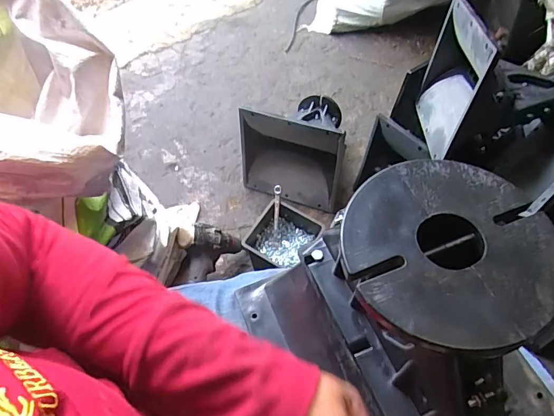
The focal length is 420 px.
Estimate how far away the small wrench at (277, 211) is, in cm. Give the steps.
Edge pixels: (277, 184), (277, 232)
Real size parallel to the image plane ≈ 10.3 cm
Size in pixels = 232 − 184 = 48 px
Distance from the camera = focal length × real size / size in pixels = 420 × 10.3 / 48 = 90.1 cm
